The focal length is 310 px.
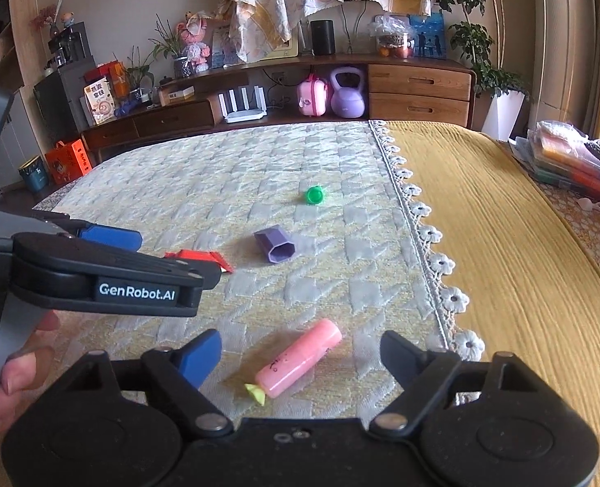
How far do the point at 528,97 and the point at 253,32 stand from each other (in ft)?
4.938

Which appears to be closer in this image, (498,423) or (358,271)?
(498,423)

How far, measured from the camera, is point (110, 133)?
1708mm

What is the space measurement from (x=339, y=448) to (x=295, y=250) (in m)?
0.191

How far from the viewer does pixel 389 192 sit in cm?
28.6

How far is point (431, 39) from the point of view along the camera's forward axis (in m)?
1.275

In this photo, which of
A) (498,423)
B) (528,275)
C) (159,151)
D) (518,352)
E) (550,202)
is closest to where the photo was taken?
(498,423)

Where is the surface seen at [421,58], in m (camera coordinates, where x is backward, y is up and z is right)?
(-1.270, 0.957, 0.613)

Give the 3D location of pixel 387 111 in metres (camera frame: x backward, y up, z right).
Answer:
(-1.338, 0.643, 0.415)

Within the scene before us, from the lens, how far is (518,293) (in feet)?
0.583

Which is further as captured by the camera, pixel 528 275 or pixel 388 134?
pixel 388 134

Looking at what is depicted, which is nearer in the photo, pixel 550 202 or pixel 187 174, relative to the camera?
pixel 550 202

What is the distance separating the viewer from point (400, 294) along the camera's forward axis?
0.630 feet

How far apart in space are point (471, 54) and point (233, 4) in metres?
1.261

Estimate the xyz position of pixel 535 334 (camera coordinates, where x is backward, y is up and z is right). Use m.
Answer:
(-0.150, -0.056, 0.155)

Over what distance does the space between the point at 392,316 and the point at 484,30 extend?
1.659m

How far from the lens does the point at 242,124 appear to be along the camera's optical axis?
1560 mm

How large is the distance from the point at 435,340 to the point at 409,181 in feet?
0.622

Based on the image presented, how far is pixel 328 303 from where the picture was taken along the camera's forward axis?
19.3 centimetres

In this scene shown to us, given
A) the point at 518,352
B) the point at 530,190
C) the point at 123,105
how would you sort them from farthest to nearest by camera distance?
the point at 123,105 → the point at 530,190 → the point at 518,352

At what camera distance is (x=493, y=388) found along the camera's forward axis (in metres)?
0.060

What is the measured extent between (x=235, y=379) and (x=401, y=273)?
131 mm

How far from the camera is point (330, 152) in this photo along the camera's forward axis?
1.216 ft
